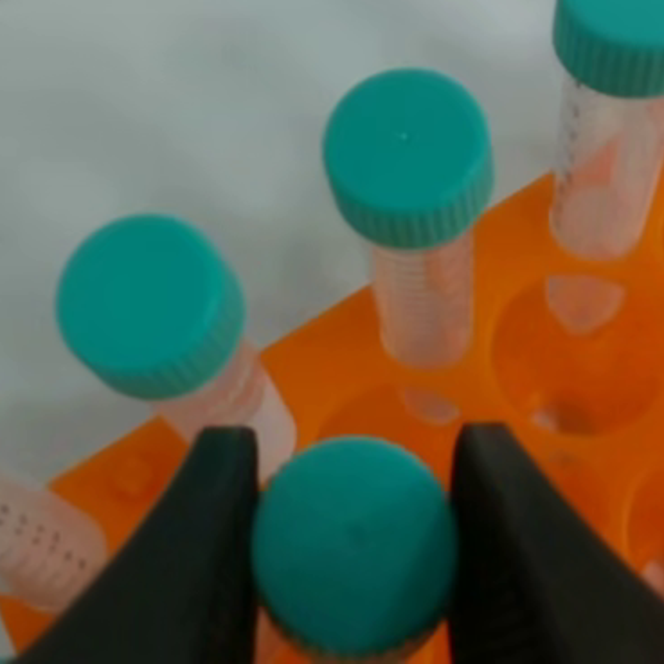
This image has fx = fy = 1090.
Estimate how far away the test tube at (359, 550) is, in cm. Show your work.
True span: about 2.0 cm
Opposite edges: (252, 550), (456, 550)
Span in the image = 456 - 252 = 204 px
Depth = focal length * true span / span in the image = 1090 * 2.0 / 204 = 10.7 cm
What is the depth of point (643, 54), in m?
0.136
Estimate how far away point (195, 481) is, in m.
0.105
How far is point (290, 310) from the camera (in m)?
0.253
